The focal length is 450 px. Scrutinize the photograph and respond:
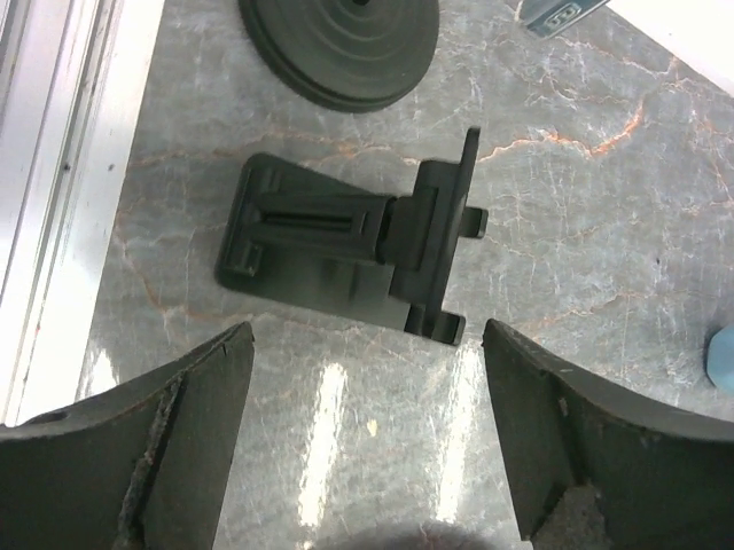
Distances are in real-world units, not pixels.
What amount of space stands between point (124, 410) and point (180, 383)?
0.052 ft

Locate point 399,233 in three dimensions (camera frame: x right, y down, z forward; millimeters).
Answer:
(9, -15, 151)

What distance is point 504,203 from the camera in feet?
0.980

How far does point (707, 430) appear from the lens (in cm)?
6.2

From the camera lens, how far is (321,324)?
0.244 meters

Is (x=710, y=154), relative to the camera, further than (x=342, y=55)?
Yes

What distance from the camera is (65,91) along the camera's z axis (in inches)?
8.00

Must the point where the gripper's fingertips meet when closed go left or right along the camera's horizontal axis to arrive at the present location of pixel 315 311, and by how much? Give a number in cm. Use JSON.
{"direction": "left", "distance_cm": 2.9}

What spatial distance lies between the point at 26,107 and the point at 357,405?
0.217 meters

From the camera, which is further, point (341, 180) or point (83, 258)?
point (341, 180)

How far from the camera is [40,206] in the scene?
200 millimetres

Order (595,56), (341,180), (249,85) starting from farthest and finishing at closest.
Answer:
(595,56), (341,180), (249,85)

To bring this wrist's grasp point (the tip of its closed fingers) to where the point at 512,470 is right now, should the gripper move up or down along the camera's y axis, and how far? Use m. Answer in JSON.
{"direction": "down", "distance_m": 0.033}

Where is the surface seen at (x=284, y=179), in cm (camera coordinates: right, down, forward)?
(-4.4, -4.8, 22.2)

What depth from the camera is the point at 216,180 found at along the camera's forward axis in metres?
0.218

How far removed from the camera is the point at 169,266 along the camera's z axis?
0.210m

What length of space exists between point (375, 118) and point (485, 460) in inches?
9.00

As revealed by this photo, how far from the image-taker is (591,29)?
1.091 feet

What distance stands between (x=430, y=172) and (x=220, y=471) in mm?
107

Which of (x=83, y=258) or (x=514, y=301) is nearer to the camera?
(x=83, y=258)

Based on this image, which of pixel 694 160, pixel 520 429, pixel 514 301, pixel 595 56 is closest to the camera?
pixel 520 429

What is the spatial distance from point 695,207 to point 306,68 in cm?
37.0

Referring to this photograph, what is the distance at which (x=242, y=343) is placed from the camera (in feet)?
0.447

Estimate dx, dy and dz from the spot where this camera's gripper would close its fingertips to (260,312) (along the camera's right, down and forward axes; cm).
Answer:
(-5.6, 0.0, 8.0)

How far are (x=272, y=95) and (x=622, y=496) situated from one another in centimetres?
22.3

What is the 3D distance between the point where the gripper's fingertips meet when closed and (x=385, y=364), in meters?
0.118

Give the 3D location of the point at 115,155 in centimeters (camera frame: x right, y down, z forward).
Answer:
(-11.8, -5.5, 20.2)
